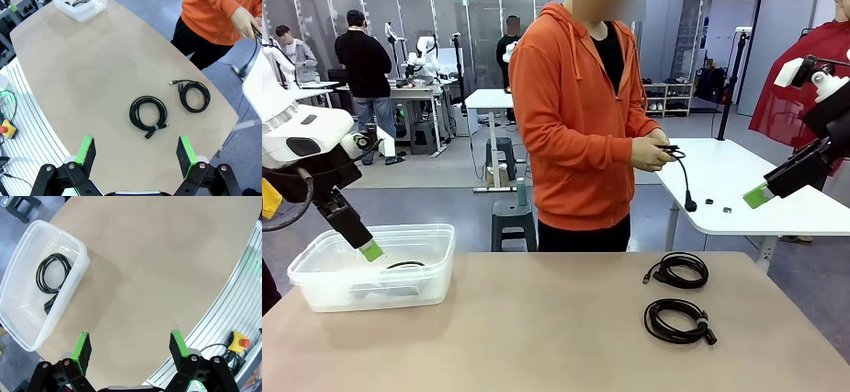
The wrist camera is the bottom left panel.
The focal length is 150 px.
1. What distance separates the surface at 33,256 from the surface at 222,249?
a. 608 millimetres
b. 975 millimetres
a
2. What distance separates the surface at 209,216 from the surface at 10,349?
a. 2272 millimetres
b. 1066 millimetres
a
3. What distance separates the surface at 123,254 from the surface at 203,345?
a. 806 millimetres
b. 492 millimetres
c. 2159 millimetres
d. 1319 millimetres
b
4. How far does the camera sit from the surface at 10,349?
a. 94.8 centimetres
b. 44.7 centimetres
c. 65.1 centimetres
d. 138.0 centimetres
d
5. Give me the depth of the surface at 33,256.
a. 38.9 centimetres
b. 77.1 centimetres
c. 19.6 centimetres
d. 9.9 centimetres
a
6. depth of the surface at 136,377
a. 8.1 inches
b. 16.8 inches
b
